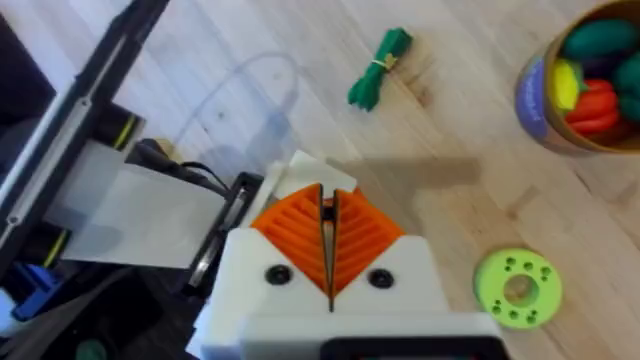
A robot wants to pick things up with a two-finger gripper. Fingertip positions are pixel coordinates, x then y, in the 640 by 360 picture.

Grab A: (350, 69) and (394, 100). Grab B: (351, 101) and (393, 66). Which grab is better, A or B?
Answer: A

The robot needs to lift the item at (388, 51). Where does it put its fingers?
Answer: [[362, 60], [393, 81]]

